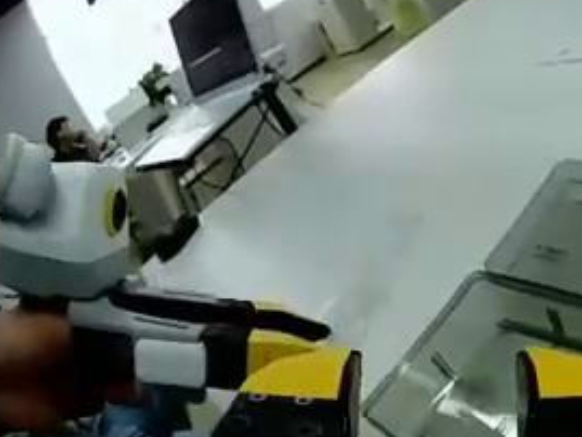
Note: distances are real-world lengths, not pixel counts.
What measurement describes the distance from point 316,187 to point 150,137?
1989 millimetres

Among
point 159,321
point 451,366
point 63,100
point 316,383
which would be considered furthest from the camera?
point 63,100

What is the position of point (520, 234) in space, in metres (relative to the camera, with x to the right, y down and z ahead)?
(0.153, 0.014, 0.281)

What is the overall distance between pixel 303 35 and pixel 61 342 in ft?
16.481

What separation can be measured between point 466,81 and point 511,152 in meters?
0.254

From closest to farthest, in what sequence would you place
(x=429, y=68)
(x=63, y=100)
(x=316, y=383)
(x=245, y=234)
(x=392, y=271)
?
(x=316, y=383) < (x=392, y=271) < (x=245, y=234) < (x=429, y=68) < (x=63, y=100)

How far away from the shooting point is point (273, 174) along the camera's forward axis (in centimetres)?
77.4

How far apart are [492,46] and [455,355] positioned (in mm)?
608

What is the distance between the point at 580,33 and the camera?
0.530 metres

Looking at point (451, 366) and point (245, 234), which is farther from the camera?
point (245, 234)

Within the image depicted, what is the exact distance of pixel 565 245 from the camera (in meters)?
0.257

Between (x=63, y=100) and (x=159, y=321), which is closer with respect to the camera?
(x=159, y=321)

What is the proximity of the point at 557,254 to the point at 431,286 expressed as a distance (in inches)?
4.51

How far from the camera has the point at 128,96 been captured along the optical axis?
2554 millimetres

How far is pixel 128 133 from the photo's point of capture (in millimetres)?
2488

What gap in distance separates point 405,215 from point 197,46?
778 millimetres

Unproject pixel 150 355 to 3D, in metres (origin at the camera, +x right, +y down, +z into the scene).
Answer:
(-0.063, 0.060, 0.186)

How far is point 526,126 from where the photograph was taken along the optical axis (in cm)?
43.9

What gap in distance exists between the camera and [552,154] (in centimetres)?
37.5

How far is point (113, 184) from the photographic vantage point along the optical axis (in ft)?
0.739

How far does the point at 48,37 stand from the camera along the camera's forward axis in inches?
138.35

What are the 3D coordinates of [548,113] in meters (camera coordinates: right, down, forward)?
(0.279, -0.112, 0.431)

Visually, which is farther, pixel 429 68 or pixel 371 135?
pixel 429 68
